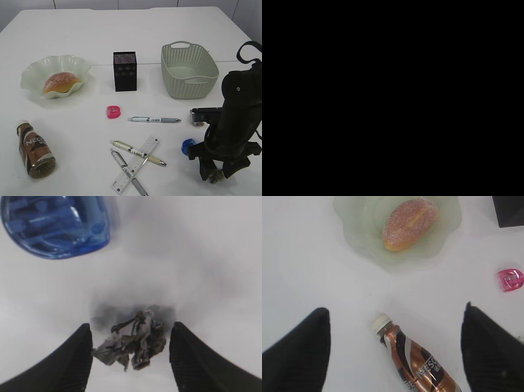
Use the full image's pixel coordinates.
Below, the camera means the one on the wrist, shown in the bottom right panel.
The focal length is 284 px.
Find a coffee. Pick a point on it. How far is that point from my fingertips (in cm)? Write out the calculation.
Where the fingertips would meet: at (396, 327), depth ≈ 12.0 cm
Coffee: at (419, 366), depth ≈ 40.9 cm
Forward = object depth - fingertip depth = 40.9 - 12.0 = 28.9 cm
Right of the fingertips ≈ 3.9 cm
Down from the fingertips ≈ 13.1 cm
Straight-line distance = sqrt(forward^2 + right^2 + down^2) = sqrt(28.9^2 + 3.9^2 + 13.1^2) = 32.0 cm
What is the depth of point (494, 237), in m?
0.53
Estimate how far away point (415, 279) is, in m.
0.50
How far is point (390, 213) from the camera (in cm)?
53.2
